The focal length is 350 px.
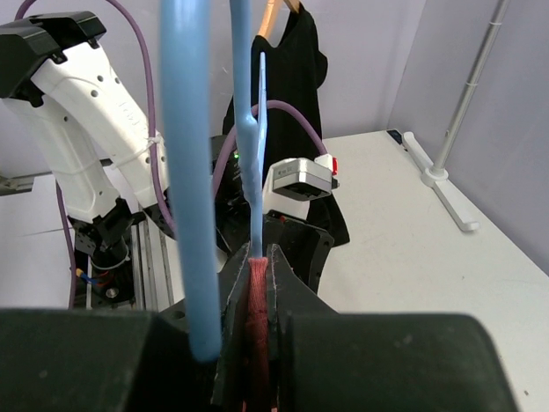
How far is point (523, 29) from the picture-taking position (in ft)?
2.10

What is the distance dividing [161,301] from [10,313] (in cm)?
60.4

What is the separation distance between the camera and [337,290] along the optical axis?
62.0cm

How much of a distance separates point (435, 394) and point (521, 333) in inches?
27.72

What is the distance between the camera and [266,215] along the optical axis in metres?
0.31

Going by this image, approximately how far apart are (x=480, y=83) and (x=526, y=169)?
210 millimetres

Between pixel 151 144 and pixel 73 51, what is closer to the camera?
pixel 73 51

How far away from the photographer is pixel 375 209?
0.78m

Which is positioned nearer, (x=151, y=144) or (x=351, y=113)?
(x=151, y=144)

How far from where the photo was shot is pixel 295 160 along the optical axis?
0.30 meters

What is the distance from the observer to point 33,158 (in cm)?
77.8

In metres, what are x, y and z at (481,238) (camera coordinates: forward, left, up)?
(0.728, -0.444, -0.069)

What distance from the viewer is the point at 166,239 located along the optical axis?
69.0cm

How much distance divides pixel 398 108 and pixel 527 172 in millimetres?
420

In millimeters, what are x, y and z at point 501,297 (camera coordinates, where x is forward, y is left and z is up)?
(623, -418, -168)

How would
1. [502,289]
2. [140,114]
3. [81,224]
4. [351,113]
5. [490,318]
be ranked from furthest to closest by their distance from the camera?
[351,113] > [502,289] > [490,318] > [81,224] > [140,114]

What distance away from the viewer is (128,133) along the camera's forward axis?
37.7 centimetres

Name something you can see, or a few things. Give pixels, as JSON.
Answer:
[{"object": "hanger", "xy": [188, 172]}]
